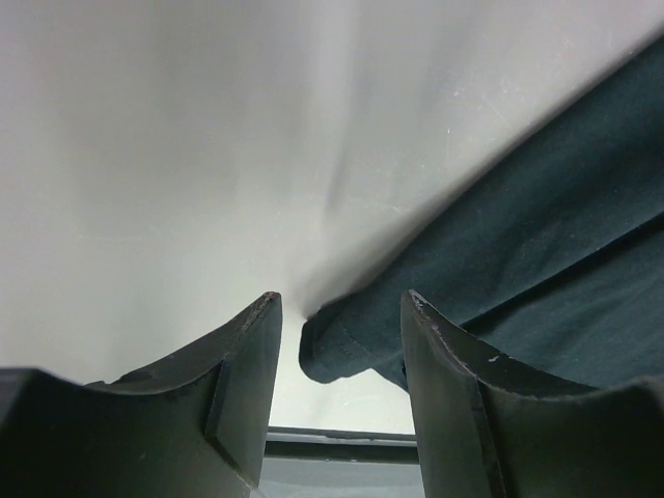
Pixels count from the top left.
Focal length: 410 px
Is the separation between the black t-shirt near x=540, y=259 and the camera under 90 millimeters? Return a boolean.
False

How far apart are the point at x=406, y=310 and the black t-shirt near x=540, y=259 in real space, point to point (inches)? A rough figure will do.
3 inches.

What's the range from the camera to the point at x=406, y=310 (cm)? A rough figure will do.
14 centimeters.

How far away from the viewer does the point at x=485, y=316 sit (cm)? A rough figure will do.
22 centimeters.

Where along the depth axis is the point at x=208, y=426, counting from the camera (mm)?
71 millimeters.

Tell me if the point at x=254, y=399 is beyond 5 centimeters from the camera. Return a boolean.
True

